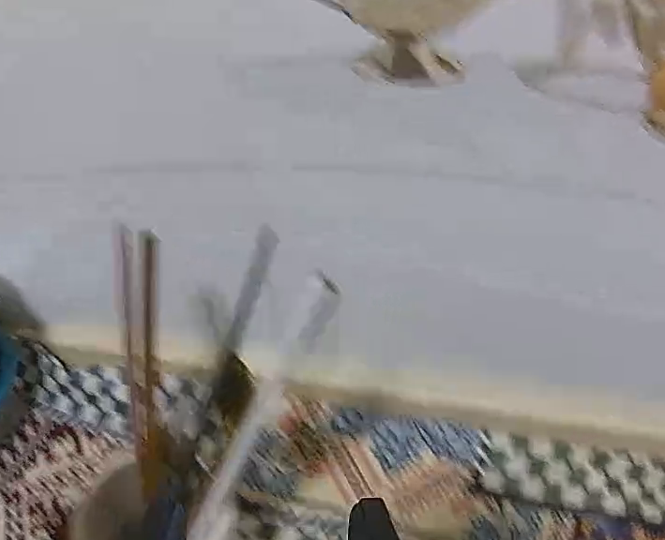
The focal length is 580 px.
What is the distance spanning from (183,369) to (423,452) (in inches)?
7.76

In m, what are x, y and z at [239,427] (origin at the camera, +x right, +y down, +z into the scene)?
(-0.043, 0.073, 0.261)

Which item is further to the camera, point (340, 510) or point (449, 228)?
point (340, 510)

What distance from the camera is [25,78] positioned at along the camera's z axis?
33.0 cm

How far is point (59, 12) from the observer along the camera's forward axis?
297mm

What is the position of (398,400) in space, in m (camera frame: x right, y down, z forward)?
(0.046, 0.089, 0.392)

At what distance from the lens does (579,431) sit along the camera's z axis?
1.170ft

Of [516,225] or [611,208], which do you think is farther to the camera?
[516,225]

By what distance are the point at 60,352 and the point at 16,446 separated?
0.094m

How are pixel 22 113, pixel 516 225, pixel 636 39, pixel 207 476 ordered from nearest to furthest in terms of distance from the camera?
pixel 636 39 < pixel 207 476 < pixel 516 225 < pixel 22 113

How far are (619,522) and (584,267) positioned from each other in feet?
0.568

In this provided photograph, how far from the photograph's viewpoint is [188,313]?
0.421 m

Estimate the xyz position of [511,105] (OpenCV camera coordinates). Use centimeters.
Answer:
(8.8, -8.3, 26.9)

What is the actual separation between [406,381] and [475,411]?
5.2cm

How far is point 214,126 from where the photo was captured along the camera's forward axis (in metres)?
0.323

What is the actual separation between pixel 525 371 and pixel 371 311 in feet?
0.358

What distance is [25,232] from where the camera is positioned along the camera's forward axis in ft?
1.379

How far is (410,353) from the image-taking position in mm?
382

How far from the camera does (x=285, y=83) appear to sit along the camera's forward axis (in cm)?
29.6

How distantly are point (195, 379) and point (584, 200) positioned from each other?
311 millimetres

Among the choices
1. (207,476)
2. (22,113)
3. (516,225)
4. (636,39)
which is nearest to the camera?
(636,39)

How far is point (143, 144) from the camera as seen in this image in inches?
13.47

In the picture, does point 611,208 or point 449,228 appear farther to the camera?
point 449,228
